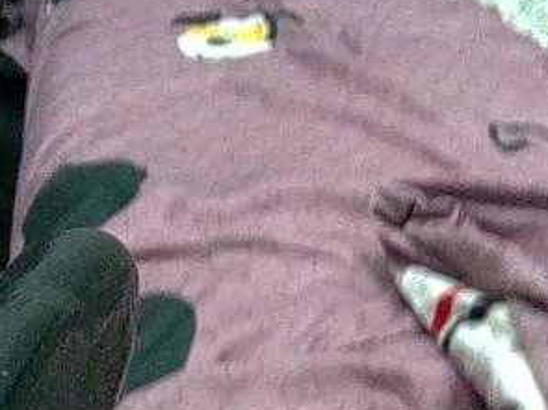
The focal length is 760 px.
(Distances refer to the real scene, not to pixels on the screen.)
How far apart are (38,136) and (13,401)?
595mm

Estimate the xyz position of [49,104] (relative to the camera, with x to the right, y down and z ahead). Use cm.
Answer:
(-19.4, -8.6, 67.0)

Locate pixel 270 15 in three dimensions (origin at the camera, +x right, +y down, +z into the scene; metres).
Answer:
(-0.004, -0.194, 0.782)

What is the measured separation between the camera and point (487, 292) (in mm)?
304

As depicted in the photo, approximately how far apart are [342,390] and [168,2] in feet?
2.084

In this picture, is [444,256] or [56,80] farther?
[56,80]

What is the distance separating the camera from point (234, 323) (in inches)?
14.06

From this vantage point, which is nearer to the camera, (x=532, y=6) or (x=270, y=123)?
(x=270, y=123)

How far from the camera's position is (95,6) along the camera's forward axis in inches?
33.54

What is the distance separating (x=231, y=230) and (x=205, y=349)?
0.097 meters

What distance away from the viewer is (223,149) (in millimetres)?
524

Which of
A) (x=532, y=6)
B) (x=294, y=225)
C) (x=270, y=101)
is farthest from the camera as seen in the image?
(x=532, y=6)

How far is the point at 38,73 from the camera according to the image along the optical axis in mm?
782

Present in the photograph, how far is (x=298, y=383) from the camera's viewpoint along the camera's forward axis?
1.028 feet

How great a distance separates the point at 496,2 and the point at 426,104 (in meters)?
0.371

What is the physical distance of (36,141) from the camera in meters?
0.629

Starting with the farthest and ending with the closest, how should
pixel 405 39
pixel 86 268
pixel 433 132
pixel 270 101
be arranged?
pixel 405 39
pixel 270 101
pixel 433 132
pixel 86 268

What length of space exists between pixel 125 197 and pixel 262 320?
161 mm

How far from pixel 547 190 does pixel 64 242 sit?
297mm

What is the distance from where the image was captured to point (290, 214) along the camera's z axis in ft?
1.425

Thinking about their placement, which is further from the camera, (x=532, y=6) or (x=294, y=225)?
(x=532, y=6)

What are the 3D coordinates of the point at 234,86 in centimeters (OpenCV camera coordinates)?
(-3.2, -9.7, 62.7)

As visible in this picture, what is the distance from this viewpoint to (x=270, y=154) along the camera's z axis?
0.509 m
